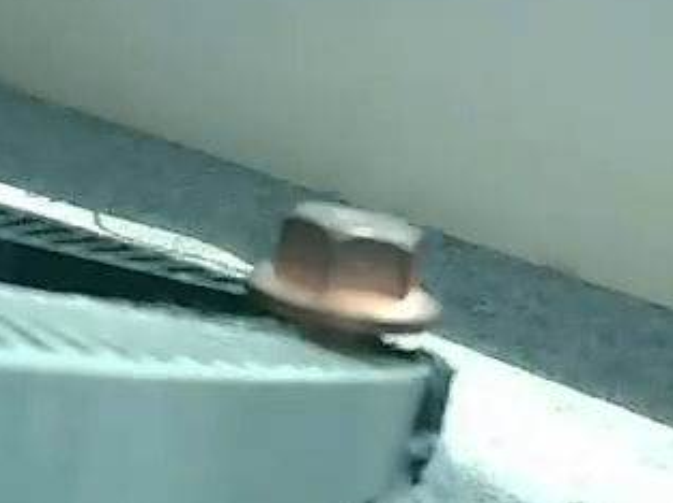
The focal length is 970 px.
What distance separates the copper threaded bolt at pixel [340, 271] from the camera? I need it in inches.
3.9 in.

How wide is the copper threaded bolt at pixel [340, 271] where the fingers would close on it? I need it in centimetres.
1.6 cm.

